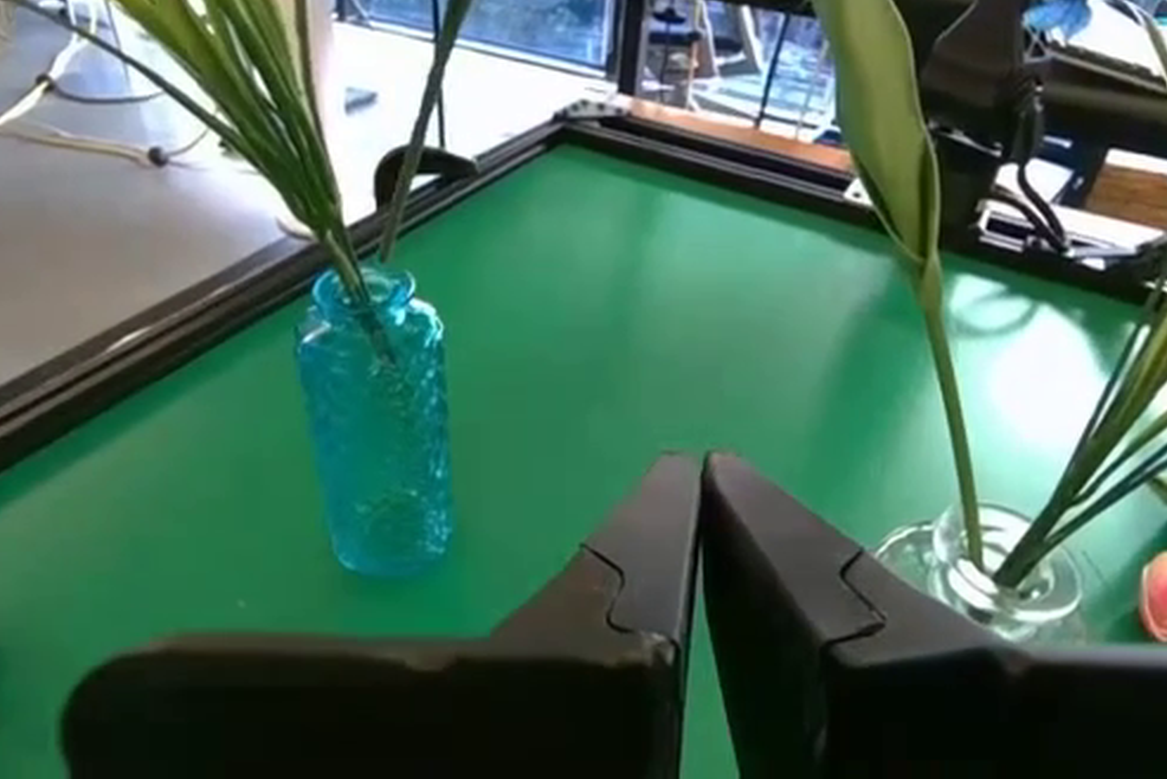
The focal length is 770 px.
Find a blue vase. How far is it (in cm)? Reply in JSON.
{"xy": [370, 368], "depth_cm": 27.4}
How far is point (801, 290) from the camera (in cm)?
57.1
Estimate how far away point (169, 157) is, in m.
2.734
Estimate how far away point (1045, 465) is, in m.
0.436
